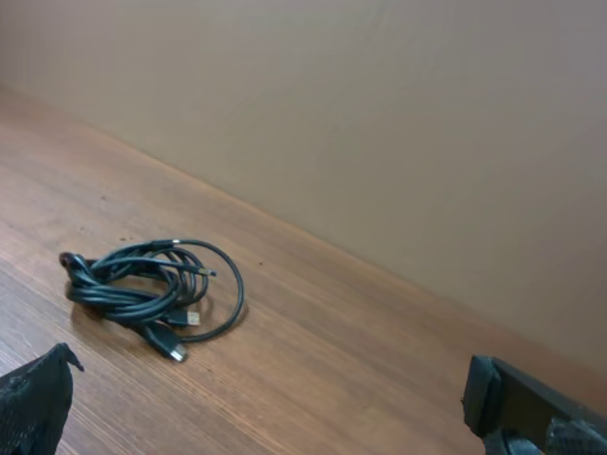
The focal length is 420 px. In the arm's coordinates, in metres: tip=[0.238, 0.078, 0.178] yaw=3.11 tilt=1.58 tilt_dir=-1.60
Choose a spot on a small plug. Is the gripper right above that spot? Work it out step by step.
Small plug: pixel (160, 337)
Where the gripper would land: below the image
Offset right in the image ≈ -0.044 m
Offset up in the image ≈ 0.203 m
Image right, in the arm's axes = (cos(yaw), sin(yaw)) = (cos(3.11), sin(3.11)) = (-1.000, 0.032)
Image up, in the arm's axes = (-sin(yaw), cos(yaw)) = (-0.032, -1.000)
Move = offset right * image right + offset up * image up = -0.044 * (-1.000, 0.032) + 0.203 * (-0.032, -1.000) = (0.038, -0.204) m
Target = tip + move = (0.238, 0.078) + (0.038, -0.204) = (0.276, -0.126) m
Distance to move = sqrt(0.038^2 + (-0.204)^2) = 0.208 m
Lined up (within 0.02 m)? 0.208 >= 0.02, so no
